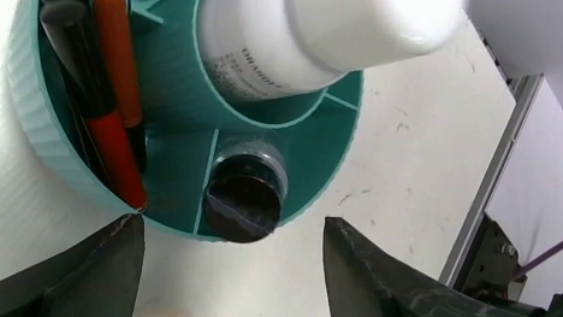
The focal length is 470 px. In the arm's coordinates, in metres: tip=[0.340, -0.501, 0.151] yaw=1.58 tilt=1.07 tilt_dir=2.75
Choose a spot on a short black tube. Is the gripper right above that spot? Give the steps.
Short black tube: pixel (243, 195)
Spot straight below the gripper: (176, 221)
Offset right in the image ≈ 0.018 m
Offset up in the image ≈ 0.010 m
Image right, in the arm's axes = (cos(yaw), sin(yaw)) = (cos(1.58), sin(1.58)) = (-0.009, 1.000)
Image up, in the arm's axes = (-sin(yaw), cos(yaw)) = (-1.000, -0.009)
Move = offset right × image right + offset up × image up = 0.018 × (-0.009, 1.000) + 0.010 × (-1.000, -0.009) = (-0.010, 0.018) m
Target = tip + move = (0.340, -0.501) + (-0.010, 0.018) = (0.330, -0.483) m
Distance to move = √((-0.010)² + 0.018²) = 0.021 m
Lined up (within 0.02 m)? 0.021 ≥ 0.02, so no
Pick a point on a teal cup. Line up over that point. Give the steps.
Teal cup: pixel (53, 121)
Spot straight below the gripper: (176, 221)
Offset right in the image ≈ -0.048 m
Offset up in the image ≈ 0.032 m
Image right, in the arm's axes = (cos(yaw), sin(yaw)) = (cos(1.58), sin(1.58)) = (-0.009, 1.000)
Image up, in the arm's axes = (-sin(yaw), cos(yaw)) = (-1.000, -0.009)
Move = offset right × image right + offset up × image up = -0.048 × (-0.009, 1.000) + 0.032 × (-1.000, -0.009) = (-0.032, -0.048) m
Target = tip + move = (0.340, -0.501) + (-0.032, -0.048) = (0.308, -0.549) m
Distance to move = √((-0.032)² + (-0.048)²) = 0.058 m
Lined up already (within 0.02 m)? 0.058 ≥ 0.02, so no
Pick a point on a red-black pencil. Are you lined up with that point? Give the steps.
Red-black pencil: pixel (117, 156)
Spot straight below the gripper: (176, 221)
Offset right in the image ≈ -0.019 m
Offset up in the image ≈ 0.025 m
Image right, in the arm's axes = (cos(yaw), sin(yaw)) = (cos(1.58), sin(1.58)) = (-0.009, 1.000)
Image up, in the arm's axes = (-sin(yaw), cos(yaw)) = (-1.000, -0.009)
Move = offset right × image right + offset up × image up = -0.019 × (-0.009, 1.000) + 0.025 × (-1.000, -0.009) = (-0.025, -0.019) m
Target = tip + move = (0.340, -0.501) + (-0.025, -0.019) = (0.315, -0.520) m
Distance to move = √((-0.025)² + (-0.019)²) = 0.031 m
Lined up (within 0.02 m)? 0.031 ≥ 0.02, so no
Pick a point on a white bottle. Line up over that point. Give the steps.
White bottle: pixel (318, 12)
Spot straight below the gripper: (176, 221)
Offset right in the image ≈ -0.004 m
Offset up in the image ≈ 0.054 m
Image right, in the arm's axes = (cos(yaw), sin(yaw)) = (cos(1.58), sin(1.58)) = (-0.009, 1.000)
Image up, in the arm's axes = (-sin(yaw), cos(yaw)) = (-1.000, -0.009)
Move = offset right × image right + offset up × image up = -0.004 × (-0.009, 1.000) + 0.054 × (-1.000, -0.009) = (-0.054, -0.004) m
Target = tip + move = (0.340, -0.501) + (-0.054, -0.004) = (0.286, -0.505) m
Distance to move = √((-0.054)² + (-0.004)²) = 0.054 m
Lined up already (within 0.02 m)? 0.054 ≥ 0.02, so no
